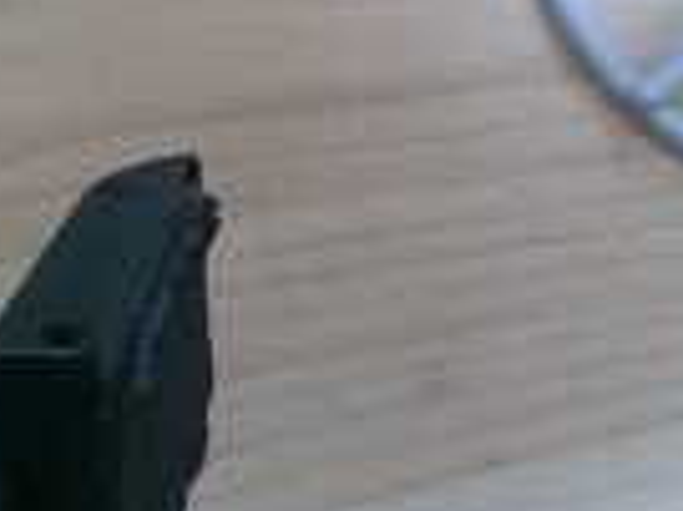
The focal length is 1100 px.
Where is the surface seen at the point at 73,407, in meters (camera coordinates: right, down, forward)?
(-0.017, 0.010, 0.072)

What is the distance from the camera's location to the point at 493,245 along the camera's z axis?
0.194 meters

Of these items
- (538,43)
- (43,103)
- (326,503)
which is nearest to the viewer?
(326,503)

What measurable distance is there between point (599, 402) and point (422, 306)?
3.2 cm

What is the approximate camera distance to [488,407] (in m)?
0.176

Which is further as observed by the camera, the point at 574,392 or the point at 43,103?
the point at 43,103

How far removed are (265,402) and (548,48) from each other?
0.327 ft

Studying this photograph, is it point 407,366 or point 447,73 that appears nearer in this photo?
point 407,366

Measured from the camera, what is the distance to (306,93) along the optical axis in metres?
0.209

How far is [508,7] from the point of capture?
0.755 ft

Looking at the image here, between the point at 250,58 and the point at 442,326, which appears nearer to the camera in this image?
the point at 442,326

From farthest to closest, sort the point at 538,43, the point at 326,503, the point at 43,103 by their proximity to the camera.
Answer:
the point at 538,43 > the point at 43,103 > the point at 326,503

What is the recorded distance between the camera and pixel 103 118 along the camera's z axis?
0.656 ft

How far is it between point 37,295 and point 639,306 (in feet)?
0.438

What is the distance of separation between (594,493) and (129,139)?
0.100 metres

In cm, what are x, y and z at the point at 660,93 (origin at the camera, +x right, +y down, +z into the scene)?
(6.2, -3.1, 21.0)

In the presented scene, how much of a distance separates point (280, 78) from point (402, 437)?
7.7 centimetres

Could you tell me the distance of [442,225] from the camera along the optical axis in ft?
0.640

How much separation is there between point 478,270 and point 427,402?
0.028 metres

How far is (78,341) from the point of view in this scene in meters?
0.075

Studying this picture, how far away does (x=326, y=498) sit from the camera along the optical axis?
6.46 inches

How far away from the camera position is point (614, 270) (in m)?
0.194

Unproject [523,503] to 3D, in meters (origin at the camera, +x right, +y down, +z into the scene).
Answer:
(0.027, 0.037, 0.167)
